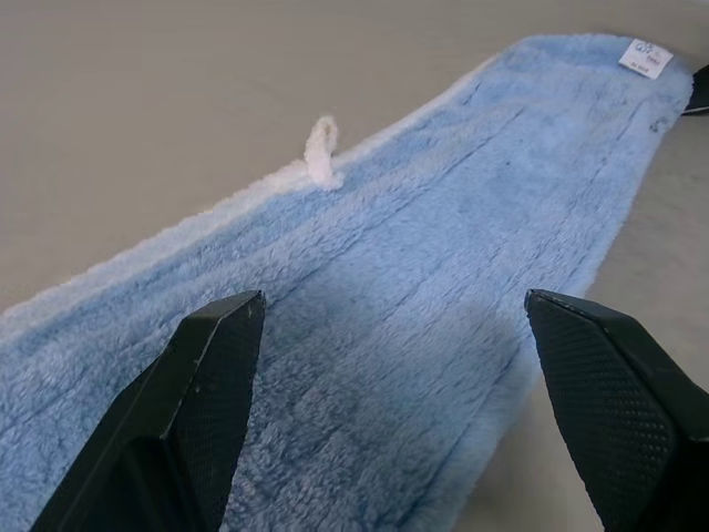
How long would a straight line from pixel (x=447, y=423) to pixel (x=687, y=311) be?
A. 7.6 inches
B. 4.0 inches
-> B.
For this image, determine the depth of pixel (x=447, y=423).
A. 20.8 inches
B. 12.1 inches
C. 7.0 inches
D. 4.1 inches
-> D.
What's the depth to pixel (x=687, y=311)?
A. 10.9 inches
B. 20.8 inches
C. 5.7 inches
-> C.
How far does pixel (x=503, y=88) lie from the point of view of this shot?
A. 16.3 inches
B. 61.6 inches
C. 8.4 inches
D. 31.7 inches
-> C.
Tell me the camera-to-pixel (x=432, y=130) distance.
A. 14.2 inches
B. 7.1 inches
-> B.
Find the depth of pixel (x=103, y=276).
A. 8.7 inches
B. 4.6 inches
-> B.
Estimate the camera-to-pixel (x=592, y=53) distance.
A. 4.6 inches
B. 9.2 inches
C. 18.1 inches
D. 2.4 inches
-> B.
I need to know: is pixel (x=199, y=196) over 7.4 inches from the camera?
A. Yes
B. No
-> B.
